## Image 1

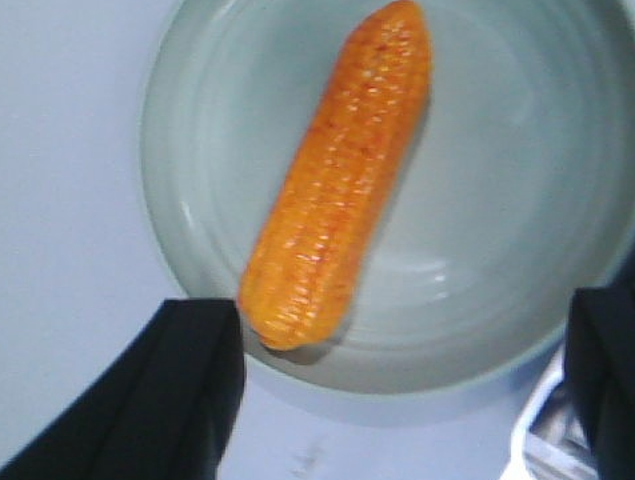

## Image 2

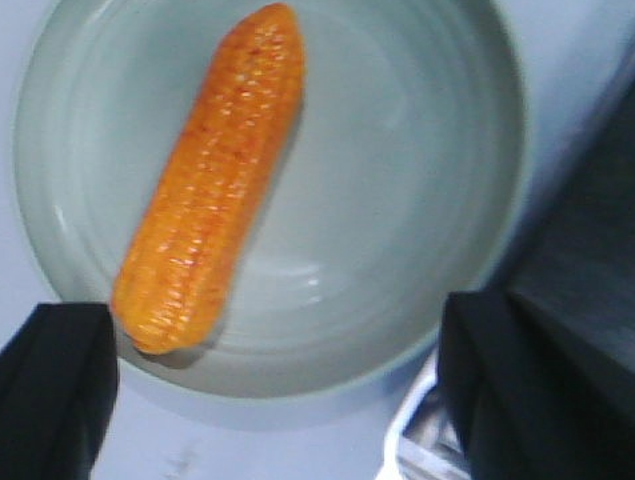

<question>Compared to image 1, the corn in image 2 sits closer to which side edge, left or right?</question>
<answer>left</answer>
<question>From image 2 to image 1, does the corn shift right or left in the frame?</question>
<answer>right</answer>
